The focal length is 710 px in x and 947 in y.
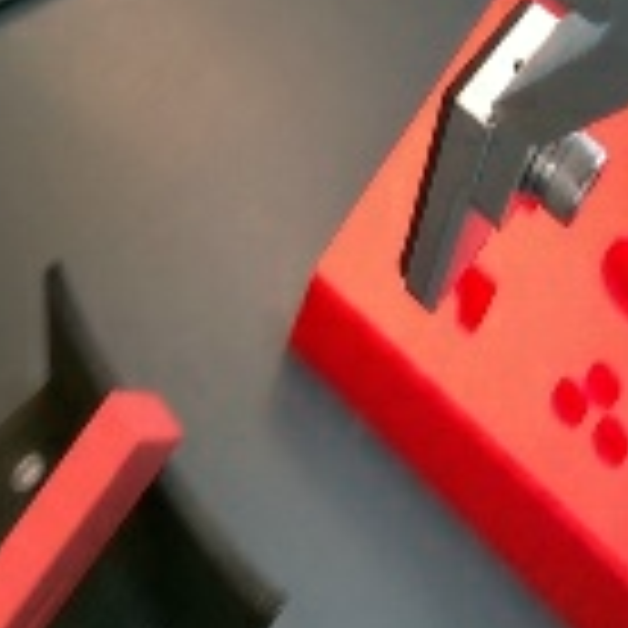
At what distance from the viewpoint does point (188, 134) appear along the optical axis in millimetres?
386

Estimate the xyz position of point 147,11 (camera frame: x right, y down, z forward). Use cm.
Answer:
(-10.1, -13.8, 41.3)

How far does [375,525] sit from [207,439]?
0.264 ft

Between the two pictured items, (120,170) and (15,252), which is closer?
(15,252)

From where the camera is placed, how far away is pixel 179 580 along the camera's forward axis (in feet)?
0.908

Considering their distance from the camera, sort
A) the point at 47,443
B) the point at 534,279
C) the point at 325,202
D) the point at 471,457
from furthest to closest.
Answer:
1. the point at 325,202
2. the point at 534,279
3. the point at 471,457
4. the point at 47,443

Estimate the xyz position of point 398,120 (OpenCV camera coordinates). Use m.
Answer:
(0.051, -0.089, 0.436)

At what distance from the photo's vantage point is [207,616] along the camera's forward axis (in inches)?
10.72

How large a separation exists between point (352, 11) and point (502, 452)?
0.836ft

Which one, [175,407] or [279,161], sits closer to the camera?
[175,407]

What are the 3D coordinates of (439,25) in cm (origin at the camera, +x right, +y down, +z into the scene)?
(8.5, -14.8, 48.4)

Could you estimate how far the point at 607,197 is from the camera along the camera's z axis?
383mm

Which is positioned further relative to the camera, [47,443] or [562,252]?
[562,252]

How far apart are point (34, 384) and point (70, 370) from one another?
0.048m

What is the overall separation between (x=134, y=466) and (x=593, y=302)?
0.231 m

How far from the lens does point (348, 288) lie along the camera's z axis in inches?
12.33

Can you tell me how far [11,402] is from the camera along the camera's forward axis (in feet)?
0.985

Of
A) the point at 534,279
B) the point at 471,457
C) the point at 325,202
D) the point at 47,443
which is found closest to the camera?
the point at 47,443

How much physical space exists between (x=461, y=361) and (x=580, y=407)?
56 millimetres

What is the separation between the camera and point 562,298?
34.7 cm

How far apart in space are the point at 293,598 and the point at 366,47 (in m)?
0.266

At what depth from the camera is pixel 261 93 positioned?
41.3 cm

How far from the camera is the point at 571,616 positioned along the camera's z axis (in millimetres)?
333
